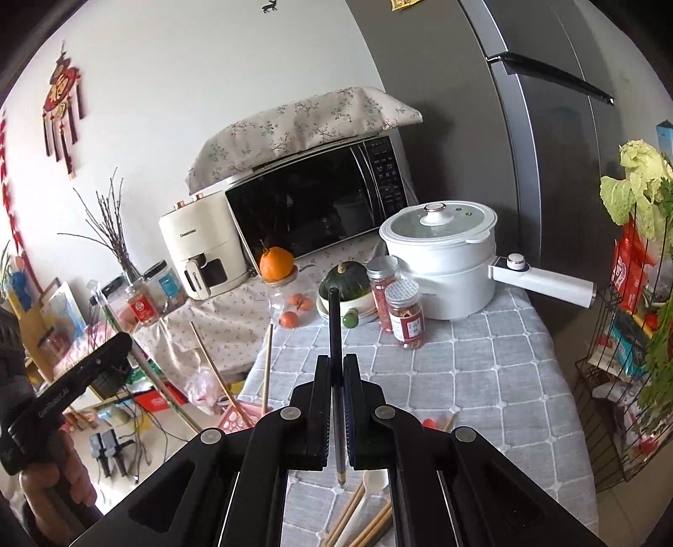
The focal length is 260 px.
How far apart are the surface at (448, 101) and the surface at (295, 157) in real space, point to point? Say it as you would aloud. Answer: four hundred thirty-two millimetres
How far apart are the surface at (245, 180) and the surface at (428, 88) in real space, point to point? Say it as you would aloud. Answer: five hundred sixty-nine millimetres
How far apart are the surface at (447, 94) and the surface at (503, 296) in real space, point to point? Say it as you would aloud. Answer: five hundred twenty-five millimetres
